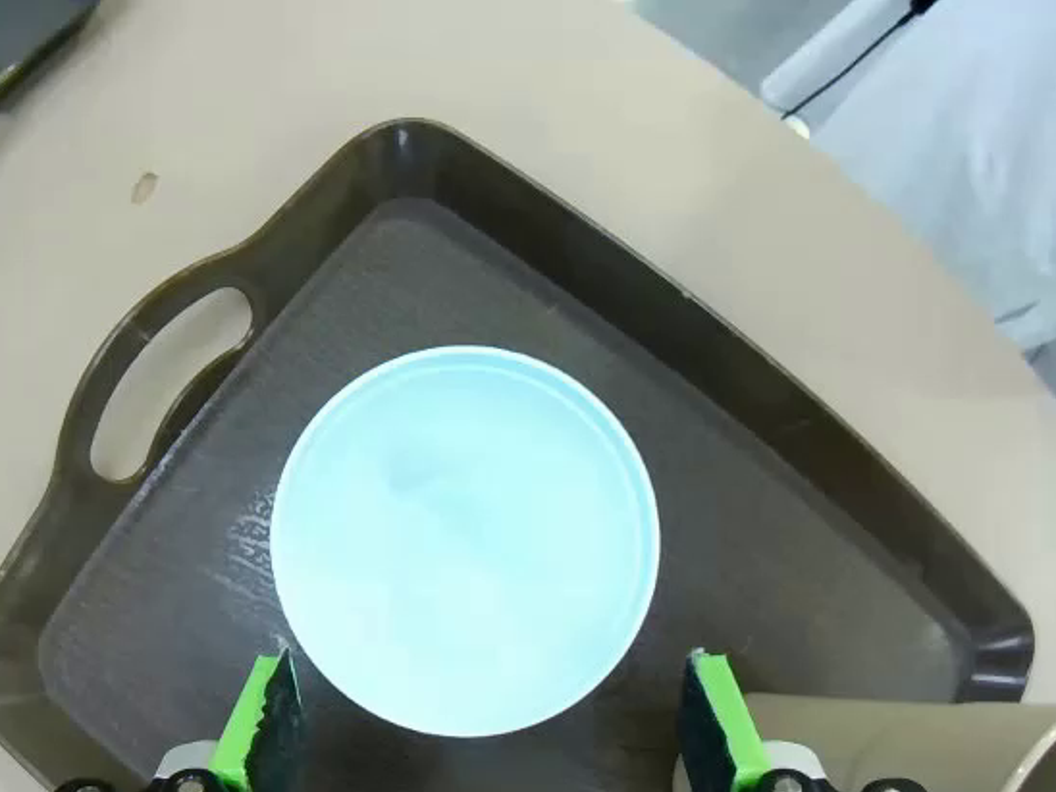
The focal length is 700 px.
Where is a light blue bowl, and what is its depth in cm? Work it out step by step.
Location: (463, 538)
Edges: (465, 347), (465, 735)
Apparent size = 735 - 347 = 388 px
Real size ≈ 11.2 cm
Distance = focal length × real size / apparent size = 700 × 11.2 / 388 = 20.2 cm
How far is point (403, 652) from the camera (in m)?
0.187
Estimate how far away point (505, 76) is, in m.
0.291
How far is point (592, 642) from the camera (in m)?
0.194
